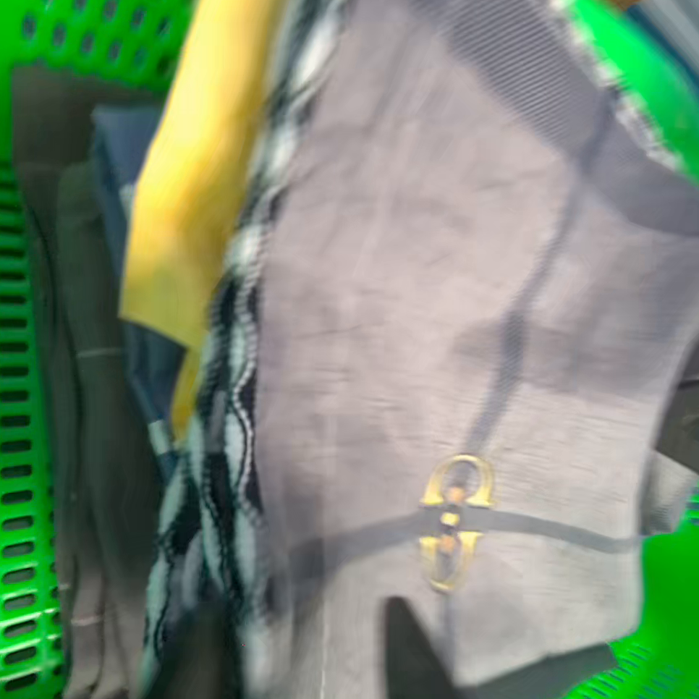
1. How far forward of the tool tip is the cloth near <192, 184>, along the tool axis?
Roughly 51 mm.
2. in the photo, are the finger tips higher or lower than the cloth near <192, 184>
The finger tips are lower in the photo.
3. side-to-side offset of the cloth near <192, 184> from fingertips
Probably 27 mm to the left.
